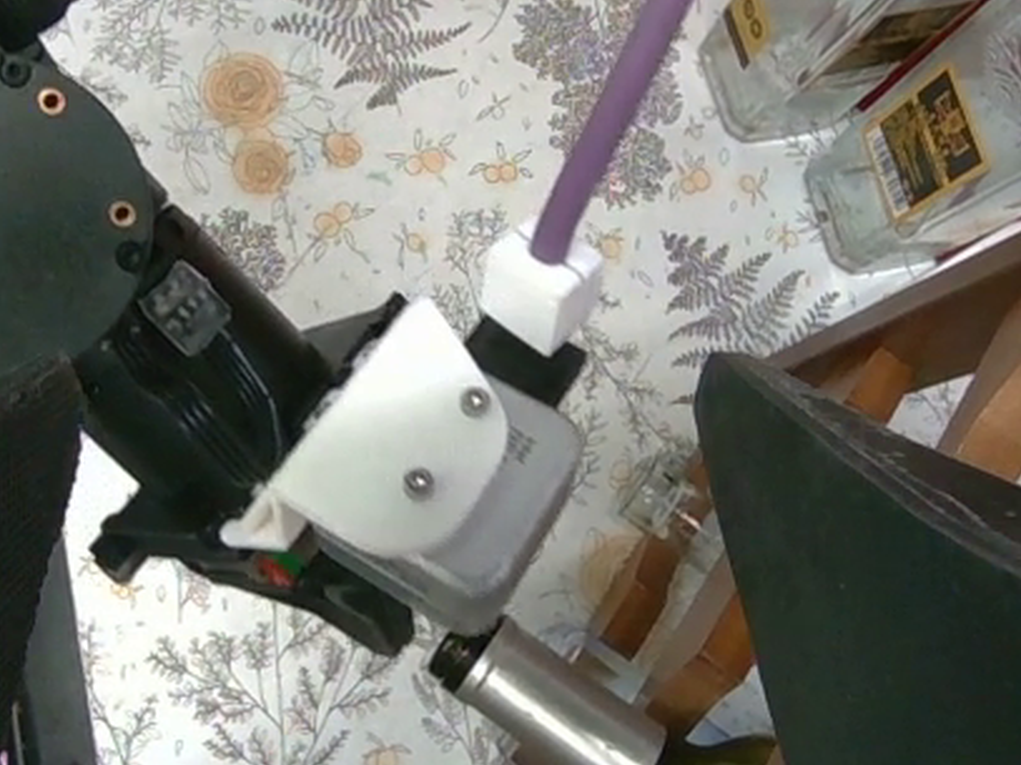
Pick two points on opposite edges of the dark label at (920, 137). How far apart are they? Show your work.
Physical size ≈ 4.1 cm
Opposite edges: (904, 99), (943, 191)
Apparent size = √((943 - 904)² + (191 - 99)²) = 100 px
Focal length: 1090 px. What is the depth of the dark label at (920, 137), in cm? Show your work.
Distance from the camera = focal length × physical size / apparent size = 1090 × 4.1 / 100 = 44.7 cm
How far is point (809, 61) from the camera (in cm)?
46.5
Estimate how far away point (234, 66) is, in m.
0.53
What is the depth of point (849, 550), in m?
0.10
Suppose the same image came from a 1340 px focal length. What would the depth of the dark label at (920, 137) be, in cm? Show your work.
Distance from the camera = focal length × physical size / apparent size = 1340 × 4.1 / 100 = 54.9 cm
